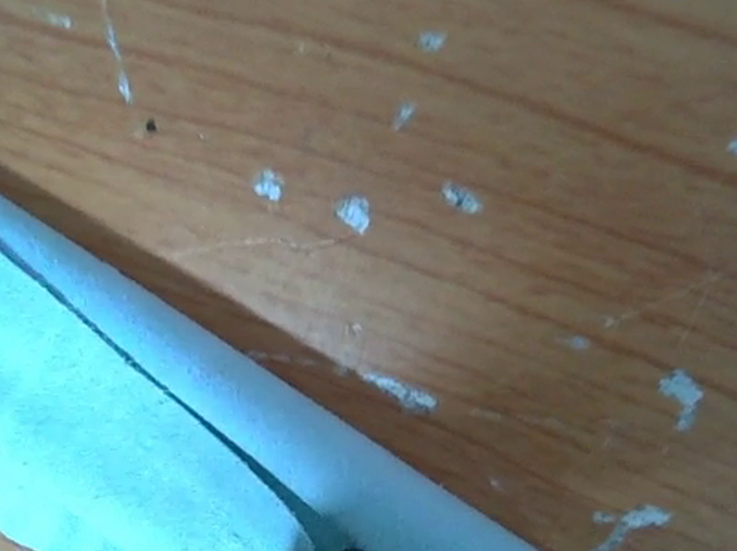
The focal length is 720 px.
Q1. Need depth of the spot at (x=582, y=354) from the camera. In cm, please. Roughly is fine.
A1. Approx. 9 cm.

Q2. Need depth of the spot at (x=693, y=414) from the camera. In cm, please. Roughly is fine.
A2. Approx. 9 cm.

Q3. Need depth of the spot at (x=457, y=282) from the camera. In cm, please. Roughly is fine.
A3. Approx. 9 cm.

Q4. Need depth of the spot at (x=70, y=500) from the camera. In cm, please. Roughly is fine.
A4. Approx. 11 cm.

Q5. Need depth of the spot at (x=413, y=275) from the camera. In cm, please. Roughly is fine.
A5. Approx. 9 cm.

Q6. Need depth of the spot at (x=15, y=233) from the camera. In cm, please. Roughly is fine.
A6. Approx. 10 cm.

